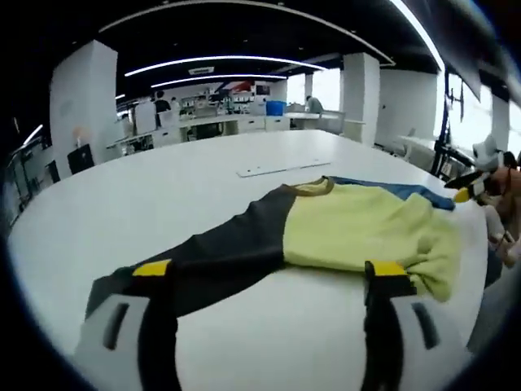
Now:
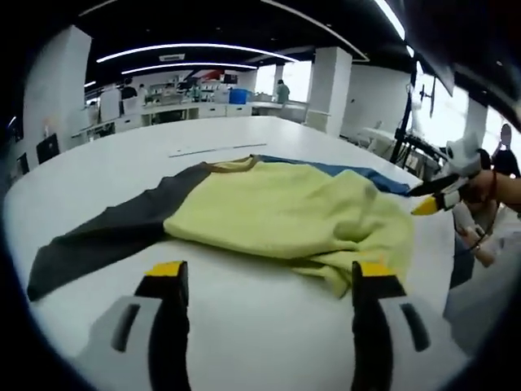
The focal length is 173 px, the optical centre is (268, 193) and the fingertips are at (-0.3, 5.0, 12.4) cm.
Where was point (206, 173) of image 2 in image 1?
[292, 196]
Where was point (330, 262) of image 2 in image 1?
[415, 270]
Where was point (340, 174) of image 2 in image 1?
[409, 197]
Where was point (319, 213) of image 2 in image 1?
[400, 233]
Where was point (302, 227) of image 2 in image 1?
[392, 246]
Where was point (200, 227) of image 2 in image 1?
[314, 252]
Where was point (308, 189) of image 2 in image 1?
[387, 211]
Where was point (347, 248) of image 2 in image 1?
[424, 259]
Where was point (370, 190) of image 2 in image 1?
[430, 209]
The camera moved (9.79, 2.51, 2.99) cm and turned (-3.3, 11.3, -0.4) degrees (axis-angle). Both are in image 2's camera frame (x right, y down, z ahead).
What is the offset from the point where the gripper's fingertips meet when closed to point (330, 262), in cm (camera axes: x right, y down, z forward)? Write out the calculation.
In image 1: (415, 270)
Lens distortion: too large to triangulate
Depth ~ 15.3 cm
Right of the camera ~ 6.1 cm
Down from the camera ~ 6.9 cm
From the fingertips = (right, down, depth) - fingertips = (6.1, 6.9, 15.3) - (-0.3, 5.0, 12.4) = (6.4, 1.9, 2.9) cm
Between the fingers? no
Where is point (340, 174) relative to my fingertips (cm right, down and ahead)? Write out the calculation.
In image 1: (409, 197)
Lens distortion: too large to triangulate
Depth ~ 25.9 cm
Right of the camera ~ 11.6 cm
Down from the camera ~ -3.0 cm
From the fingertips = (right, down, depth) - fingertips = (11.6, -3.0, 25.9) - (-0.3, 5.0, 12.4) = (11.9, -8.0, 13.5) cm
Between the fingers? no
